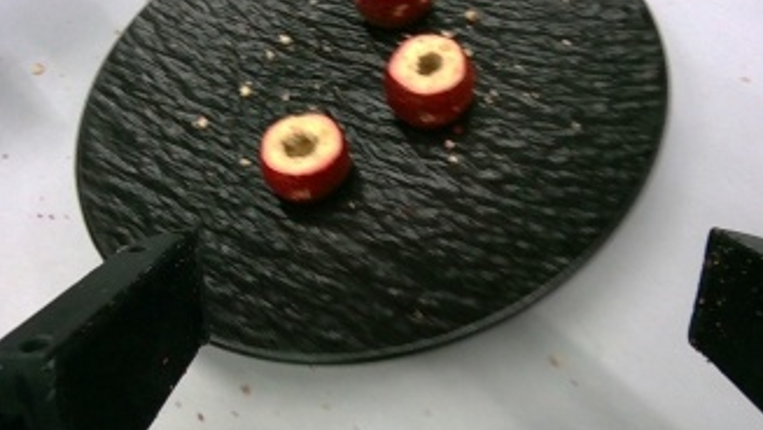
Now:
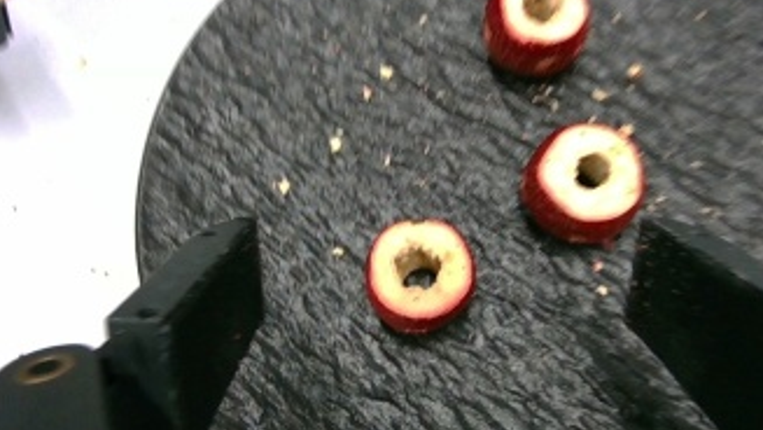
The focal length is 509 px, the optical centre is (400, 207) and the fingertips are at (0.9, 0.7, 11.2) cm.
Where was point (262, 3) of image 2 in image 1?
[186, 0]
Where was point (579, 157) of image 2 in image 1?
[419, 56]
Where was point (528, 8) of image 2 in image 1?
out of view
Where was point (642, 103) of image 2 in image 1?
[478, 35]
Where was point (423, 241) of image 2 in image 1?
[303, 126]
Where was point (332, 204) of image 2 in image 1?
[242, 132]
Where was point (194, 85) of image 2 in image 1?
[129, 57]
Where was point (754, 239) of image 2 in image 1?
[564, 106]
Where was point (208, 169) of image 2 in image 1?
[140, 114]
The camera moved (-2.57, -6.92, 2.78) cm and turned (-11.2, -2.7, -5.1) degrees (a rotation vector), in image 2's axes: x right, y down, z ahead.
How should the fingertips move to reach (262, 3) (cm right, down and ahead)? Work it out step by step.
Match in image 1: (186, 0)
Lens distortion: small
Without the rotation = (186, 0) rotated by (11.2, 2.7, 5.1) degrees = (217, -142)
Parallax in y = -142 − 3 = -145 px
Pixels from centre = -142 − 207 = -349 px
Depth = (focal length × move down − pixels from centre × move ahead) ÷ parallax = (509 × (-6.92) − (-349) × 2.78) ÷ (-145) = (-3522.28 − (-970.22)) ÷ (-145) = -2552.06 ÷ (-145) = 17.6 cm
Right of the camera = (x − centre x) × depth ÷ focal length = (262 − 400) × 17.6 ÷ 509 = -4.8 cm
Down from the camera = (y − centre y) × depth ÷ focal length = (3 − 207) × 17.6 ÷ 509 = -7.1 cm
From the fingertips = (right, down, depth) − fingertips = (-4.8, -7.1, 17.6) − (0.9, 0.7, 11.2) = (-5.7, -7.8, 6.4) cm
Between the fingers? no
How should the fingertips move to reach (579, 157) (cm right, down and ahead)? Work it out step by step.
Match in image 1: (419, 56)
Lens distortion: small
Without the rotation = (419, 56) rotated by (11.2, 2.7, 5.1) degrees = (465, -57)
Parallax in y = -57 − 157 = -214 px
Pixels from centre = -57 − 207 = -264 px
Depth = (focal length × move down − pixels from centre × move ahead) ÷ parallax = (509 × (-6.92) − (-264) × 2.78) ÷ (-214) = (-3522.28 − (-733.92)) ÷ (-214) = -2788.36 ÷ (-214) = 13.0 cm
Right of the camera = (x − centre x) × depth ÷ focal length = (579 − 400) × 13.0 ÷ 509 = 4.6 cm
Down from the camera = (y − centre y) × depth ÷ focal length = (157 − 207) × 13.0 ÷ 509 = -1.3 cm
From the fingertips = (right, down, depth) − fingertips = (4.6, -1.3, 13.0) − (0.9, 0.7, 11.2) = (3.7, -2.0, 1.8) cm
Between the fingers? no
